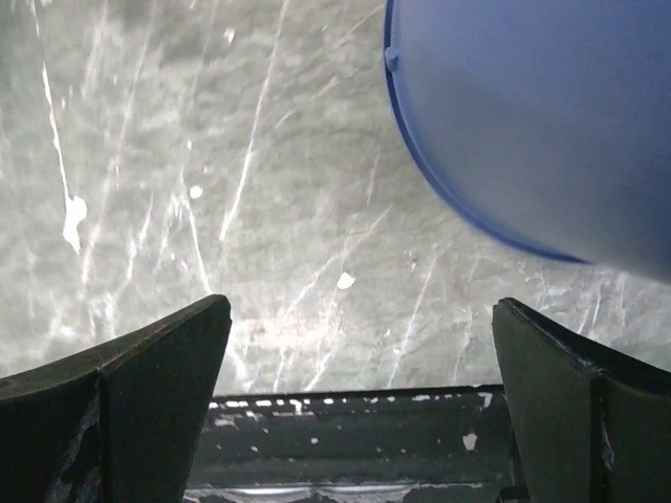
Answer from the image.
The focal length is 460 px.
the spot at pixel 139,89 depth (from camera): 28.4 centimeters.
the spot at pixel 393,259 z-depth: 27.7 centimeters.
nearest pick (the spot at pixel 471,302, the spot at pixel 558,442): The spot at pixel 558,442.
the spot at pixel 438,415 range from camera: 28.7 centimeters.
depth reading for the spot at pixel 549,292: 26.5 centimeters.
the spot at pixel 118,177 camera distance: 29.5 centimeters.
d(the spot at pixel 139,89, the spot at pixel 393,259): 18.4 centimeters.
